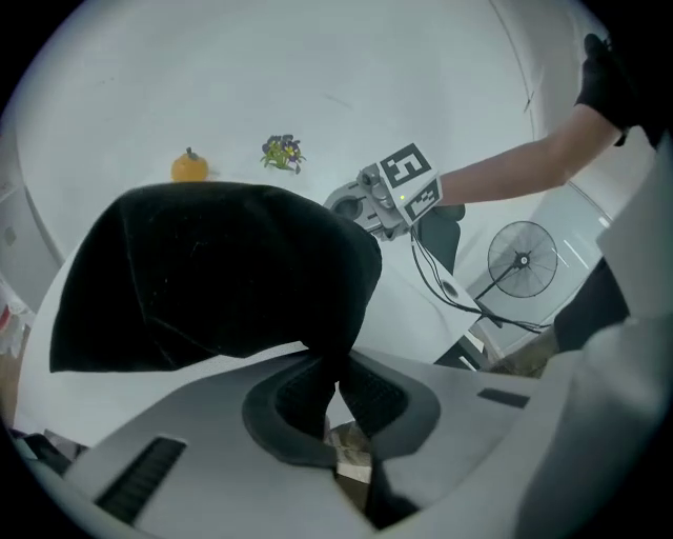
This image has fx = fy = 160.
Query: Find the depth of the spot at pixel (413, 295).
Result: 32 cm
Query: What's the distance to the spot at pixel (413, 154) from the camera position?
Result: 16 cm
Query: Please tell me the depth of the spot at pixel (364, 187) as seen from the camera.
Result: 22 cm
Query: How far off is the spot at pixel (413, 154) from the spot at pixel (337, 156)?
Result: 42 cm
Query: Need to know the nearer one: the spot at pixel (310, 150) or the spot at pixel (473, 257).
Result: the spot at pixel (310, 150)
